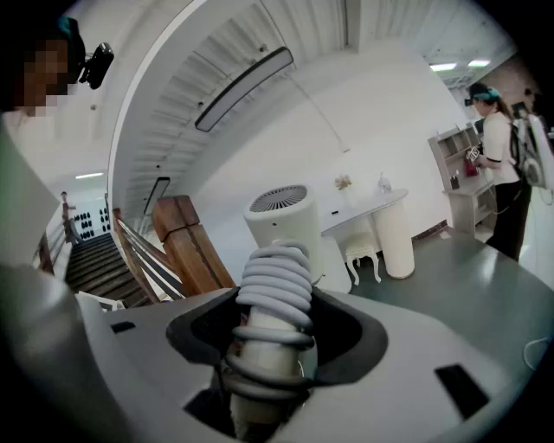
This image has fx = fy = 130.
depth of the spot at pixel (388, 155)
1: 30.4 centimeters 2: 56.0 centimeters 3: 103.1 centimeters
Answer: 3
What's the range from the camera to the air purifier seen at (282, 215)?
1: 20.5 centimeters 2: 9.4 centimeters
Answer: 2
Can you estimate how far the spot at pixel (224, 258) is from the air purifier seen at (282, 215)?
1: 242.8 centimeters 2: 68.1 centimeters 3: 128.6 centimeters
Answer: 1
Say the depth of the spot at pixel (224, 258).
1: 63.3 centimeters 2: 223.5 centimeters 3: 96.4 centimeters 4: 146.8 centimeters
Answer: 2
